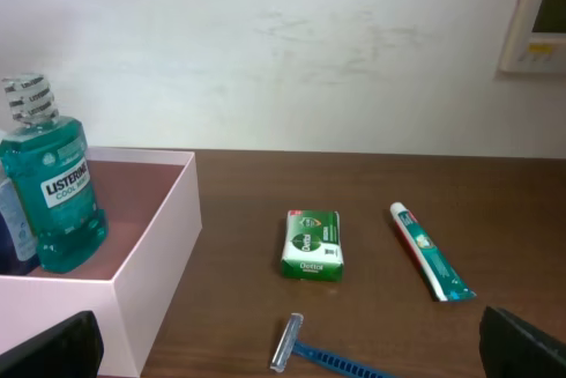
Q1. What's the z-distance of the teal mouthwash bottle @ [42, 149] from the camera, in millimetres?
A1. I'd say 301 mm.

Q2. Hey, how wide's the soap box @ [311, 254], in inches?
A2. The soap box @ [311, 254]: about 2.1 in.

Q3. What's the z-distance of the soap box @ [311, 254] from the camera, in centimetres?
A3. That's 34.7 cm.

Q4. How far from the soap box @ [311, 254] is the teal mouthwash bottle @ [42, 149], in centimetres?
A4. Estimated: 24.4 cm.

